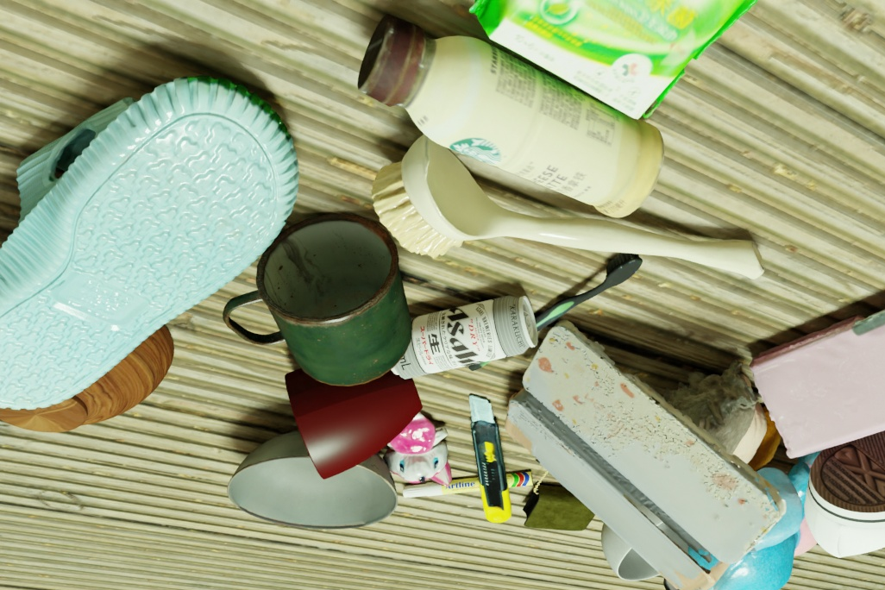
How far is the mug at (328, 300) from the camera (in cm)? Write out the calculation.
Opposite edges: (222, 316), (410, 316)
Actual span across the line of sight ~ 12.1 cm
Apparent span = 410 - 222 = 188 px
Focal length ~ 790 px
Depth = focal length * actual span / apparent span = 790 * 12.1 / 188 = 50.8 cm
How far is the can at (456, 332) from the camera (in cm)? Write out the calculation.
Opposite edges: (391, 369), (538, 337)
Actual span across the line of sight ~ 11.0 cm
Apparent span = sqrt((538 - 391)**2 + (369 - 337)**2) = 150 px
Depth = focal length * actual span / apparent span = 790 * 11.0 / 150 = 57.9 cm
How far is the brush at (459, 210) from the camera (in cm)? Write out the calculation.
Opposite edges: (399, 163), (758, 277)
Actual span across the line of sight ~ 23.7 cm
Apparent span = sqrt((758 - 399)**2 + (277 - 163)**2) = 377 px
Depth = focal length * actual span / apparent span = 790 * 23.7 / 377 = 49.7 cm
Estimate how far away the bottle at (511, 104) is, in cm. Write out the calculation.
Opposite edges: (368, 44), (654, 187)
Actual span across the line of sight ~ 16.8 cm
Apparent span = sqrt((654 - 368)**2 + (187 - 44)**2) = 320 px
Depth = focal length * actual span / apparent span = 790 * 16.8 / 320 = 41.5 cm
